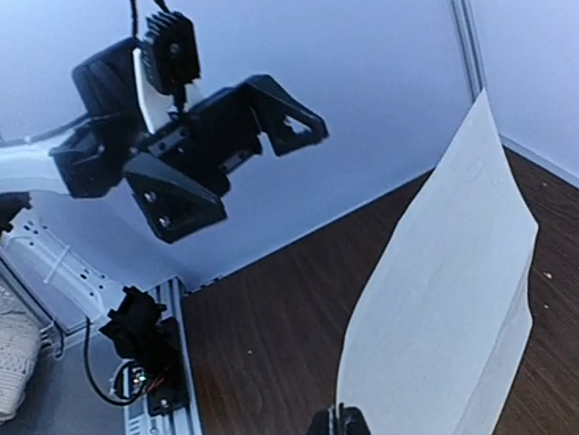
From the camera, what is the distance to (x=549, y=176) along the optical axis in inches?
27.43

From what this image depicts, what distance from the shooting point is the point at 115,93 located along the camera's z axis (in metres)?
0.362

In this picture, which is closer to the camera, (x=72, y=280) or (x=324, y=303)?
(x=72, y=280)

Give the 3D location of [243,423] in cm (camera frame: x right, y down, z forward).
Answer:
(-6.5, 27.7, 56.0)

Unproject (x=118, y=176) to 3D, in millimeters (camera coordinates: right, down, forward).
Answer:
(-162, -37, 403)

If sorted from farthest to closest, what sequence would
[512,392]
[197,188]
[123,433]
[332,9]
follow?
[332,9] > [123,433] > [512,392] > [197,188]

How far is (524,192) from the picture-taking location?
69.3 cm

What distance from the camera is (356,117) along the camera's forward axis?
0.823m

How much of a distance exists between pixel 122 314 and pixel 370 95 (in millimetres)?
574

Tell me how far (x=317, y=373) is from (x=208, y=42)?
0.528 m

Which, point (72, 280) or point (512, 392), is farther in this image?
point (72, 280)

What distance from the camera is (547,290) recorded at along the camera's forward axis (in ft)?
1.746

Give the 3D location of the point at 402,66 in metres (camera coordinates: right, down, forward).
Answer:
(0.213, -0.287, 0.802)

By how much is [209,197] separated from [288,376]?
402 mm

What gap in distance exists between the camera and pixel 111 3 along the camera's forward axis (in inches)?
23.78

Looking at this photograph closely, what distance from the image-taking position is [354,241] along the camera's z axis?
0.771 metres

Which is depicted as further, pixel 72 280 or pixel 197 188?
pixel 72 280

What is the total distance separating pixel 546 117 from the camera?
2.247 ft

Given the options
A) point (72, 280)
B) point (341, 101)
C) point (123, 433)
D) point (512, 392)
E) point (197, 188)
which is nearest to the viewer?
point (197, 188)

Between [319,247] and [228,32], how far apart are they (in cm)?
40.0

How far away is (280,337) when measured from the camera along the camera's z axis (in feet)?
2.164

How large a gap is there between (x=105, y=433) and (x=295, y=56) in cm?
69.6

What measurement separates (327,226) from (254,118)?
1.611ft
